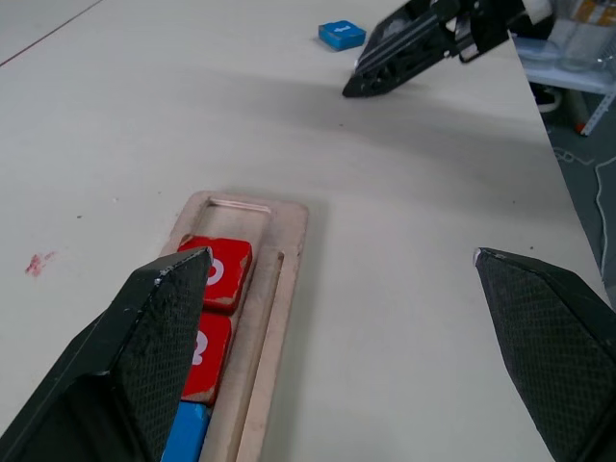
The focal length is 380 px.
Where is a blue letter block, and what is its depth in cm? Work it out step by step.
Position in the image: (342, 35)
Opposite edges: (320, 39), (365, 31)
Size in the image = √((365 - 320)² + (39 - 31)²) = 46 px
True size ≈ 3.7 cm
Depth = focal length × true size / size in the image = 380 × 3.7 / 46 = 30.6 cm
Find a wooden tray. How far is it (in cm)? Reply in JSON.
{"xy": [279, 289], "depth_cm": 15.4}
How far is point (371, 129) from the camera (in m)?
0.233
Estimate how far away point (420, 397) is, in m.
0.135
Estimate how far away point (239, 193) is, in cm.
18.9
